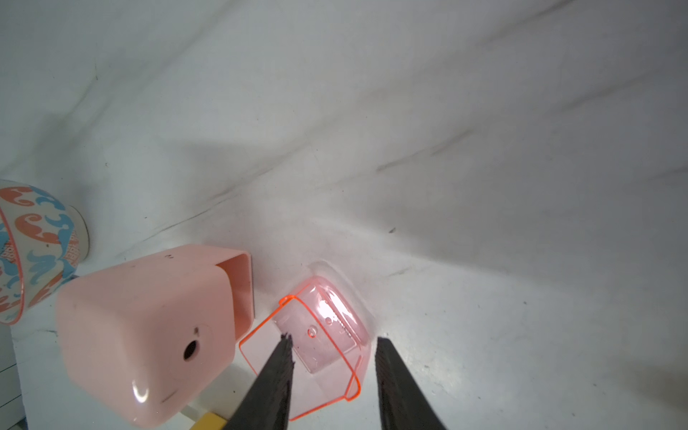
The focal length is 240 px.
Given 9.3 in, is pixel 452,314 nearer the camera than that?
Yes

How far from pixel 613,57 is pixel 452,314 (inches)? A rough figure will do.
I get 5 in.

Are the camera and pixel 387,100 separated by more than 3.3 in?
Yes

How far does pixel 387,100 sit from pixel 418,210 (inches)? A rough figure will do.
Just about 2 in.

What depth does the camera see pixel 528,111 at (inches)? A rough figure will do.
Roughly 4 in.

